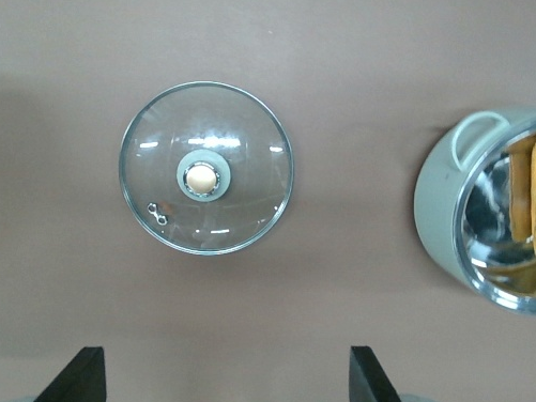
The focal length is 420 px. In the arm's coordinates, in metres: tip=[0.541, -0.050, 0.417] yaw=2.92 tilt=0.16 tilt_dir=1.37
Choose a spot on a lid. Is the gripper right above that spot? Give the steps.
Lid: pixel (207, 163)
Where the gripper would land: (245, 170)
Offset right in the image ~ -0.048 m
Offset up in the image ~ 0.019 m
Image right, in the arm's axes = (cos(yaw), sin(yaw)) = (cos(2.92), sin(2.92)) = (-0.976, 0.220)
Image up, in the arm's axes = (-sin(yaw), cos(yaw)) = (-0.220, -0.976)
Move = offset right * image right + offset up * image up = -0.048 * (-0.976, 0.220) + 0.019 * (-0.220, -0.976) = (0.043, -0.029) m
Target = tip + move = (0.541, -0.050) + (0.043, -0.029) = (0.584, -0.079) m
Length of the move = sqrt(0.043**2 + (-0.029)**2) = 0.052 m
Lined up (within 0.02 m)? 0.052 >= 0.02, so no
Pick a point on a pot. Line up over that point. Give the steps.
Pot: pixel (461, 200)
Where the gripper would land: (245, 170)
Offset right in the image ~ 0.239 m
Offset up in the image ~ -0.016 m
Image right, in the arm's axes = (cos(yaw), sin(yaw)) = (cos(2.92), sin(2.92)) = (-0.976, 0.220)
Image up, in the arm's axes = (-sin(yaw), cos(yaw)) = (-0.220, -0.976)
Move = offset right * image right + offset up * image up = 0.239 * (-0.976, 0.220) + (-0.016) * (-0.220, -0.976) = (-0.230, 0.068) m
Target = tip + move = (0.541, -0.050) + (-0.230, 0.068) = (0.311, 0.018) m
Length of the move = sqrt((-0.230)**2 + 0.068**2) = 0.240 m
Lined up before the move (within 0.02 m)? 0.240 >= 0.02, so no
